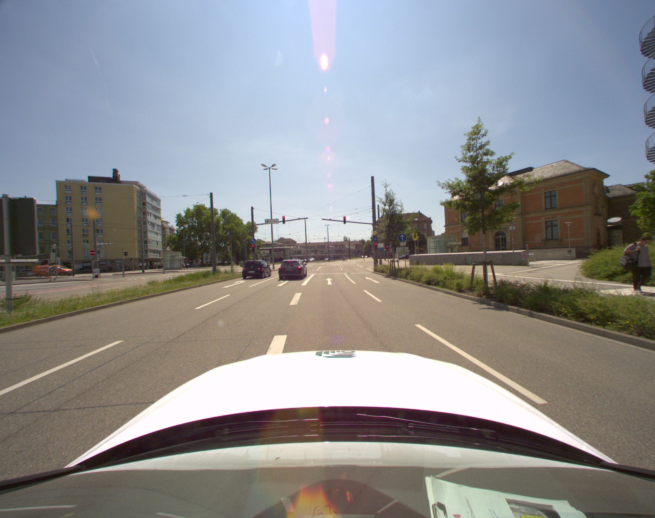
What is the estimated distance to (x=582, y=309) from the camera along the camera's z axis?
524 centimetres

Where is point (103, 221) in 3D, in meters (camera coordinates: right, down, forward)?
(-59.00, -9.17, 63.33)

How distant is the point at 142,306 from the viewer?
8245mm

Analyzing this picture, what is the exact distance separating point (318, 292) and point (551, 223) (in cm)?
4443

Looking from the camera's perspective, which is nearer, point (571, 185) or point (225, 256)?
point (571, 185)

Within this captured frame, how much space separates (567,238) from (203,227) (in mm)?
83123

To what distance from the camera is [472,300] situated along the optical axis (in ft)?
27.2

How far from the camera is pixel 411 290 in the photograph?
11.1 meters

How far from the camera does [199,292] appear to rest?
11782mm

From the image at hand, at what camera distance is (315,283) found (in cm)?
1482

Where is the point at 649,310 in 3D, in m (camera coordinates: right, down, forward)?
(5.52, 0.91, 4.27)

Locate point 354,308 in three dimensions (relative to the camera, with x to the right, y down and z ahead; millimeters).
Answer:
(686, 1524, 7476)

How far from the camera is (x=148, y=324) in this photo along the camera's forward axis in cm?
589

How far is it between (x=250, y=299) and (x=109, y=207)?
78.4 m

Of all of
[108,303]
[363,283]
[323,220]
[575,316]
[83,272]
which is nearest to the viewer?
[575,316]

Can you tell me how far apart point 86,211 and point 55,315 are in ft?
261

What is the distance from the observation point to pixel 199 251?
7668 centimetres

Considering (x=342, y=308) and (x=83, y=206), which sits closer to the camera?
(x=342, y=308)

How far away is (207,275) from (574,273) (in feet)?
79.7

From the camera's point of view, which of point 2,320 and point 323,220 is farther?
point 323,220

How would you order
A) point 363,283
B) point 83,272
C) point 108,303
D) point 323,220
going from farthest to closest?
point 83,272 → point 323,220 → point 363,283 → point 108,303

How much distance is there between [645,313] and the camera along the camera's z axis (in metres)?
4.30

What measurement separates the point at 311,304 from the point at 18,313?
792 cm
